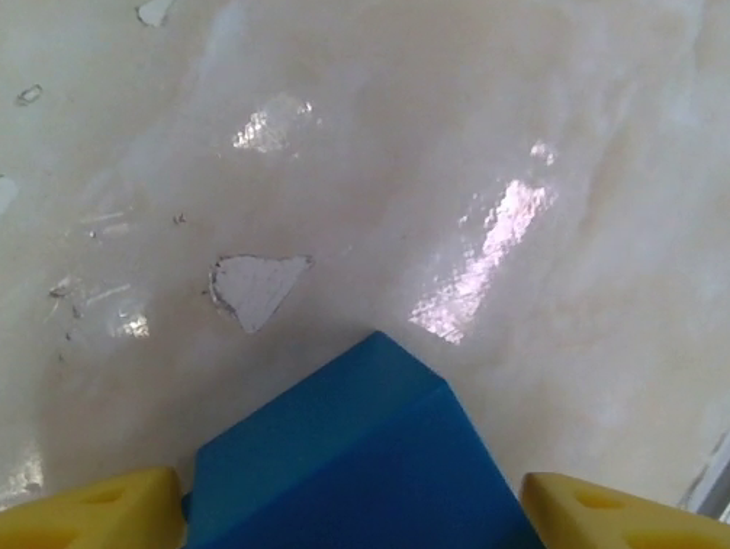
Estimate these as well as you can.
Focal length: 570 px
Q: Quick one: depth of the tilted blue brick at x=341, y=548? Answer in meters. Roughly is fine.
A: It's about 0.07 meters away.
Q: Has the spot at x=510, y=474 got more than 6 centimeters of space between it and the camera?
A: yes
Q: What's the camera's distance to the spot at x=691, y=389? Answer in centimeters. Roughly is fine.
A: 12 centimeters, roughly.
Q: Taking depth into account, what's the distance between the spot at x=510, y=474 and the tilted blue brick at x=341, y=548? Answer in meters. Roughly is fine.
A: They're about 0.05 meters apart.
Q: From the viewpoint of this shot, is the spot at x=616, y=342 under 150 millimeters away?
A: yes
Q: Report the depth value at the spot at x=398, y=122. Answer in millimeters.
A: Its depth is about 99 millimeters.
